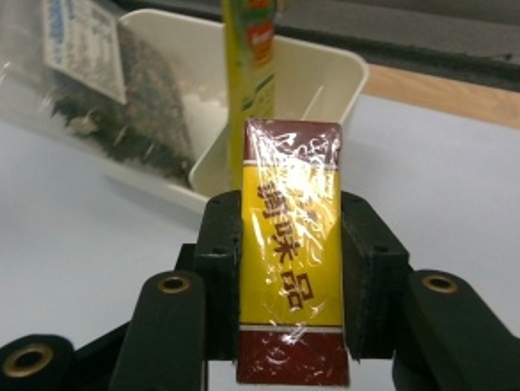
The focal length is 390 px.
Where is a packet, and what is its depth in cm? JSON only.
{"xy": [293, 352], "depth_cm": 8.7}
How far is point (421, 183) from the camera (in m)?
0.33
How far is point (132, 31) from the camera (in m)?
0.33
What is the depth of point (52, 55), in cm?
23.7
